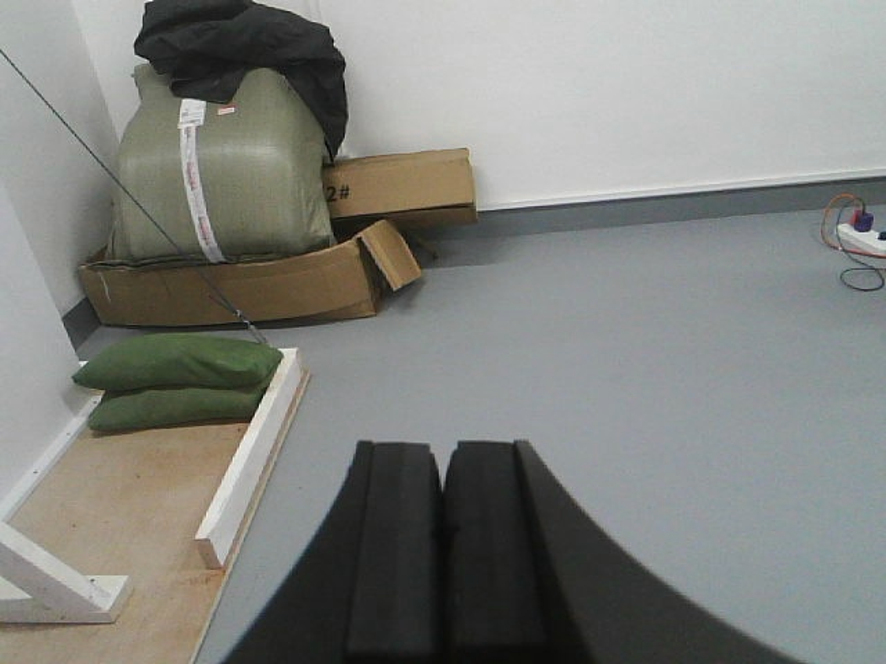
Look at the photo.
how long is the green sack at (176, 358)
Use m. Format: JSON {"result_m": 0.452}
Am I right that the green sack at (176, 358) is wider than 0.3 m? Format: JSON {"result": false}
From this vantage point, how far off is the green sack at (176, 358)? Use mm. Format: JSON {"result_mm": 1622}
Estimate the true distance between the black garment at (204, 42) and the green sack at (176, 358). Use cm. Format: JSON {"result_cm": 95.3}
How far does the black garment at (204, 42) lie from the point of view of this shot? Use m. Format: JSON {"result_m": 1.977}
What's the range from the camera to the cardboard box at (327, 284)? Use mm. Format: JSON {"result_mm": 2008}
